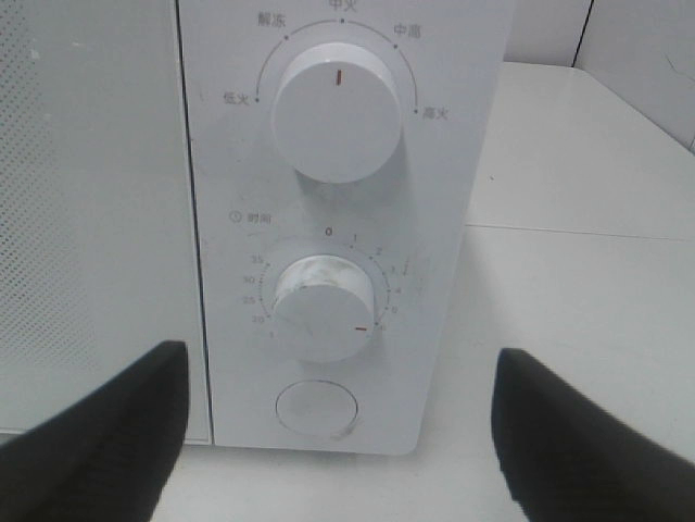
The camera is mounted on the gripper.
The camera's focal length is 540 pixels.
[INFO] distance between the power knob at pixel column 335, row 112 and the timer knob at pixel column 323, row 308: 68 mm.
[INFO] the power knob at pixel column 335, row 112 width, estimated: 35 mm.
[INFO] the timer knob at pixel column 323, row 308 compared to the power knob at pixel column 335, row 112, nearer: The power knob.
